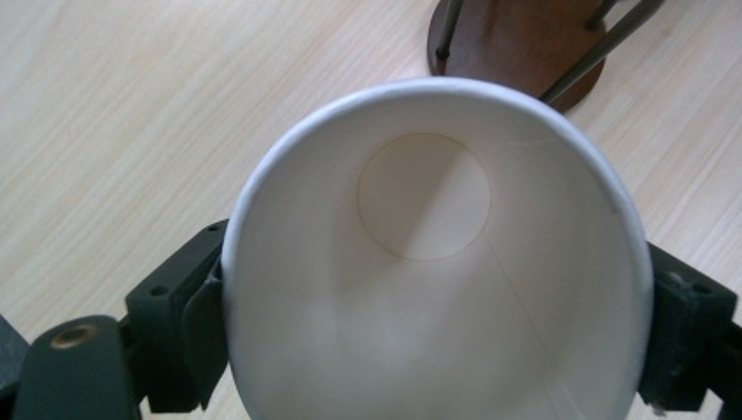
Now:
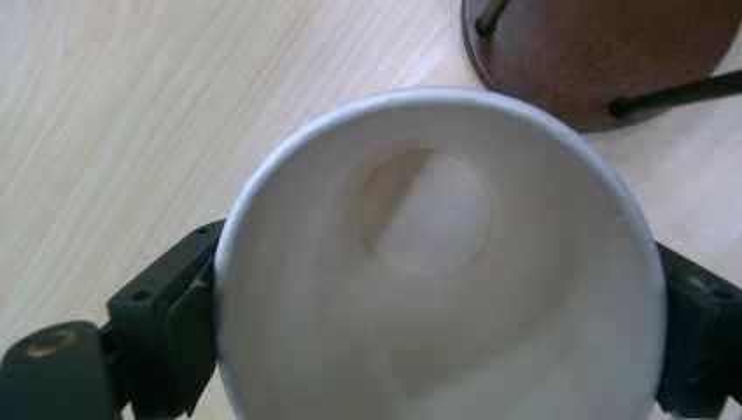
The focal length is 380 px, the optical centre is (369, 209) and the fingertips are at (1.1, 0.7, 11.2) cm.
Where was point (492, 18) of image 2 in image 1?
[444, 46]
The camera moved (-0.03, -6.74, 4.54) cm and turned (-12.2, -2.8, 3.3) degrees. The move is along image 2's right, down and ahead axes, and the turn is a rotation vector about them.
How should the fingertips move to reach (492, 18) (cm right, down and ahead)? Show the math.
In image 1: (444, 46)
Lens distortion: small
With the camera's turn undone = (444, 46) rotated by (12.2, 2.8, -3.3) degrees = (461, -69)
Shift in y = -69 - 18 = -87 px
Pixels from centre = -69 - 209 = -278 px
Depth = (focal length · move down - pixels from centre · move ahead) / shift = (380 · (-6.74) - (-278) · 4.54) / (-87) = (-2561.2 - (-1262.12)) / (-87) = -1299.08 / (-87) = 14.9 cm
Right of the camera = (x - centre x) · depth / focal length = (492 - 369) · 14.9 / 380 = 4.8 cm
Down from the camera = (y - centre y) · depth / focal length = (18 - 209) · 14.9 / 380 = -7.5 cm
Offset = (right, down, depth) - fingertips = (4.8, -7.5, 14.9) - (1.1, 0.7, 11.2) = (3.7, -8.2, 3.7) cm
Is that point where the fingertips would close? no
